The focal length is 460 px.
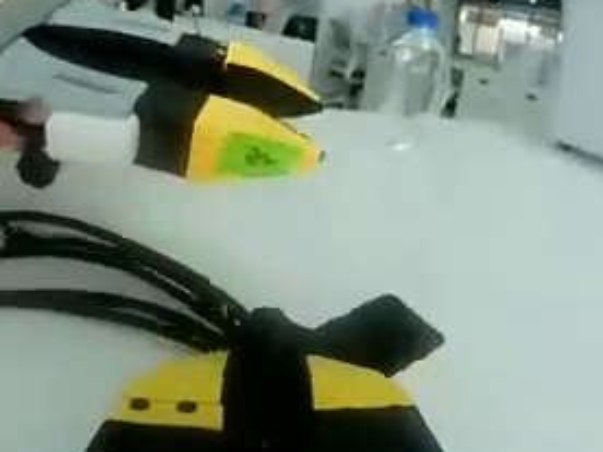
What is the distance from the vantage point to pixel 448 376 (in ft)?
0.528

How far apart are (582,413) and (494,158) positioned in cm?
41.1

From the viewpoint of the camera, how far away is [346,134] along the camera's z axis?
488 millimetres

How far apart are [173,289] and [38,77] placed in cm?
9.5

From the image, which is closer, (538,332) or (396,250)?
(538,332)

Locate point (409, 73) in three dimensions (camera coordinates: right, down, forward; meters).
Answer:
(0.109, -0.149, 0.432)

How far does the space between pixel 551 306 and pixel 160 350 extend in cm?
18.6

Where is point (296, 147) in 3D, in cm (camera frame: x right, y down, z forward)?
(-0.2, -2.9, 16.7)

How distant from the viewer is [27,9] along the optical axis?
143 millimetres

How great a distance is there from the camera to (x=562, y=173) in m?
0.491

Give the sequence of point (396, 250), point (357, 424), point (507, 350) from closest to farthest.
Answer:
1. point (357, 424)
2. point (507, 350)
3. point (396, 250)

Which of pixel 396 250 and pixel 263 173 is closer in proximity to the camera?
pixel 263 173

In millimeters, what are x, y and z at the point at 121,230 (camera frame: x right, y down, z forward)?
(-88, 4, 216)

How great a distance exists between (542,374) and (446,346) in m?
0.043

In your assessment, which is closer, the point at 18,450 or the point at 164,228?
the point at 18,450

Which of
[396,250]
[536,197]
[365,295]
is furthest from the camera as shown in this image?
[536,197]

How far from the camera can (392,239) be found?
26.3 centimetres

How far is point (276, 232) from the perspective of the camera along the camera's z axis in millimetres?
248

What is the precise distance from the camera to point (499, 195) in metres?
0.373

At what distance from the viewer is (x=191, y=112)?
0.157 metres

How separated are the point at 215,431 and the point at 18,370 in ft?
0.281

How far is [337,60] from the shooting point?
164.15 inches

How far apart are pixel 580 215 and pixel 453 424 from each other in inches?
11.80
